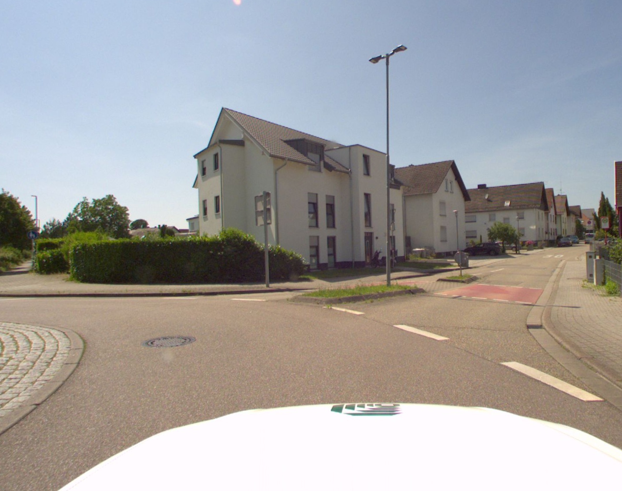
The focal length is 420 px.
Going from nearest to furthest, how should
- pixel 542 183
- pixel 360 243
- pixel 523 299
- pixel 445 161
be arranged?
pixel 523 299, pixel 360 243, pixel 445 161, pixel 542 183

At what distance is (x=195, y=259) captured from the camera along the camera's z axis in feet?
65.2

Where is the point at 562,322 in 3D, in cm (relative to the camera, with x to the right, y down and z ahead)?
(517, 156, 809)

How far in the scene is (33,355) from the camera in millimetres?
6248

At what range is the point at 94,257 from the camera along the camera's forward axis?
21279 mm

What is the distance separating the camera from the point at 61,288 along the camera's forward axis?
19763 mm

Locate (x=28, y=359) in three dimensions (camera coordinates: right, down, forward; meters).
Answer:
(-3.72, 1.51, 6.15)

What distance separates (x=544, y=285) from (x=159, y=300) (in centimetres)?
1467

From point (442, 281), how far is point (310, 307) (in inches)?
393

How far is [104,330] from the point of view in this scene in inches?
321

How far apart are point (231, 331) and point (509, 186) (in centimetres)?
7617

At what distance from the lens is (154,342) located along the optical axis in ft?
23.1

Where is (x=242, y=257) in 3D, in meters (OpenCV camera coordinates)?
(-3.06, 0.56, 19.99)

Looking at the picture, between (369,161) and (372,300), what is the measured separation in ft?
67.4

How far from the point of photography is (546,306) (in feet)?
34.3

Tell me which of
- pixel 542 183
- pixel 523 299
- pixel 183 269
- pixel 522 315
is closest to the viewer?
pixel 522 315

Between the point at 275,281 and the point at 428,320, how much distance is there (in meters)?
12.5

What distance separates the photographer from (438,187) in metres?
42.9

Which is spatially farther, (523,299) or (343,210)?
(343,210)

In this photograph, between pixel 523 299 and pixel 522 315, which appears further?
pixel 523 299

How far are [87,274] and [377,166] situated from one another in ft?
65.0

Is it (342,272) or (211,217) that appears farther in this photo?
(211,217)

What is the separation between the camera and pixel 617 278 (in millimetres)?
13084
